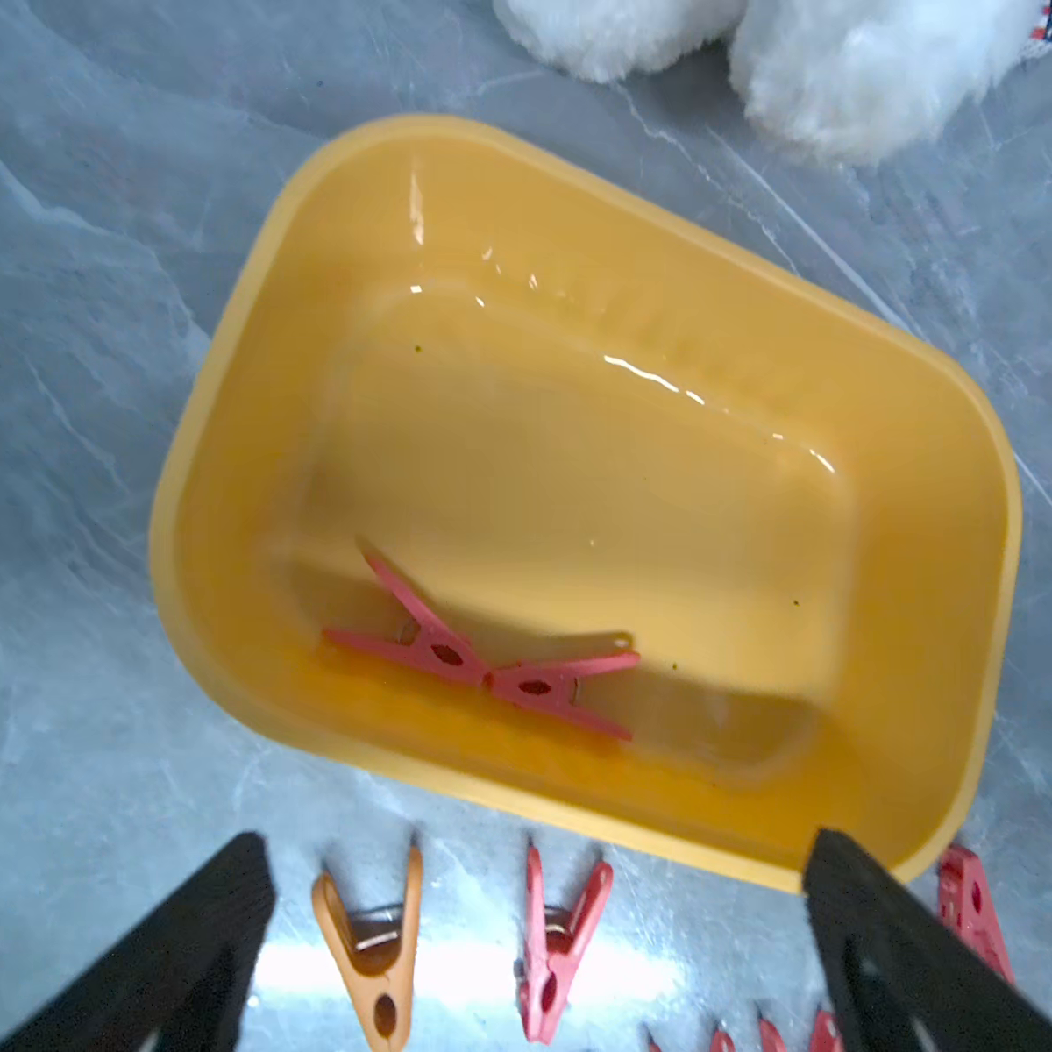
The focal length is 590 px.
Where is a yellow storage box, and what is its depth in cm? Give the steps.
Pixel: (209, 511)
Endpoints: (199, 375), (1007, 634)
Apparent size = √((1007 - 199)² + (634 - 375)²) = 848 px
True size ≈ 24.8 cm
Distance = focal length · true size / apparent size = 590 · 24.8 / 848 = 17.3 cm
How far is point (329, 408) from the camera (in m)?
0.208
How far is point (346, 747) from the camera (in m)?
0.140
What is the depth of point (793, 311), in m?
0.195
